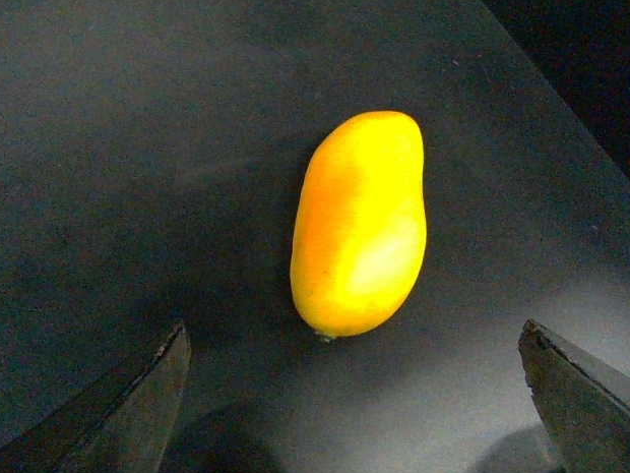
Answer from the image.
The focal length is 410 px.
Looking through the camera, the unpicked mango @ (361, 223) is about 167 mm away.
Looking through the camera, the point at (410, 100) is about 251 mm away.
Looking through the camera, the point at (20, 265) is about 214 mm away.
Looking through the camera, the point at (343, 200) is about 173 mm away.
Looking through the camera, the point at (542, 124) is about 244 mm away.
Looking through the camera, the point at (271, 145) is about 240 mm away.
